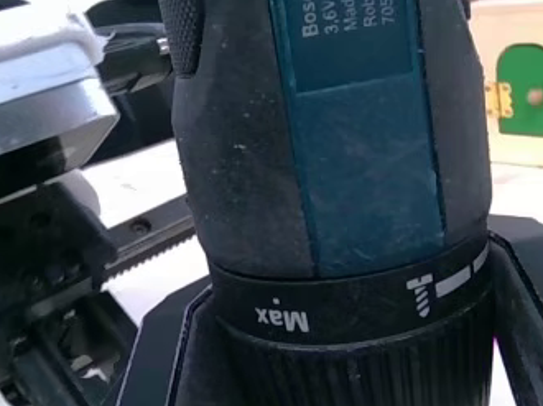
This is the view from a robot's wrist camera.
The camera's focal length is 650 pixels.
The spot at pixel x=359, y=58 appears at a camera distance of 6 centimetres.
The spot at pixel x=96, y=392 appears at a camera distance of 15 centimetres.
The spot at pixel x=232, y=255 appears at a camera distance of 7 centimetres.
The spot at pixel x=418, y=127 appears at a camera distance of 7 centimetres.
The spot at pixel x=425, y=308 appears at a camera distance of 7 centimetres.
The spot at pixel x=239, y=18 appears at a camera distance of 6 centimetres.
